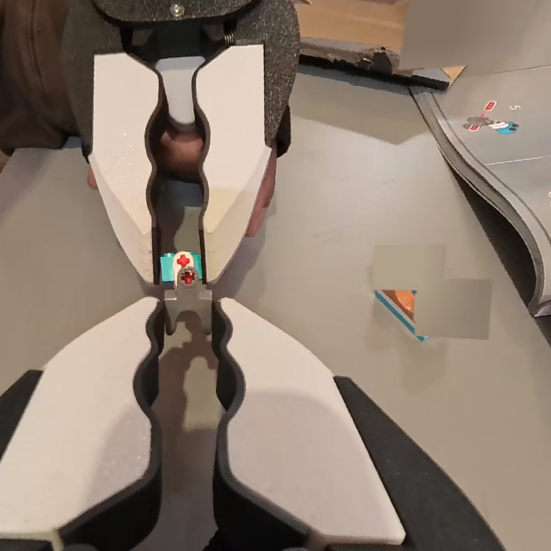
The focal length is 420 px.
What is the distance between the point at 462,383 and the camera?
0.20 metres

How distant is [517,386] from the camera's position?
201 millimetres

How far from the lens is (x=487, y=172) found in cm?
26.2

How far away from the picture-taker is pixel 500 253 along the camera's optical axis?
9.68 inches

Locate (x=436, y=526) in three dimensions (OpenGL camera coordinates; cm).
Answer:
(2.4, -4.0, -6.8)

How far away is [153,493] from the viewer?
67 millimetres

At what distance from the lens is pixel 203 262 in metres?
0.16

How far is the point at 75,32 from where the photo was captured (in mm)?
170

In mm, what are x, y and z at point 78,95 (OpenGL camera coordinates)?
(-80, 71, -164)

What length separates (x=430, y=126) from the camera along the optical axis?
30.7 centimetres

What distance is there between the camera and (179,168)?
22.6 centimetres

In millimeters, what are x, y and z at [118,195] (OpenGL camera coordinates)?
(-62, 30, -157)
